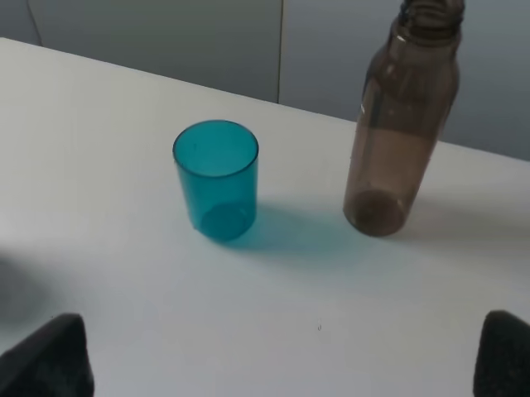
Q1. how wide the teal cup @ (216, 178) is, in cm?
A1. 6.5

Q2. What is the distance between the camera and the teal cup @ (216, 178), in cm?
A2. 39.2

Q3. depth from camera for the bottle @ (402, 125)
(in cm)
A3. 35.7

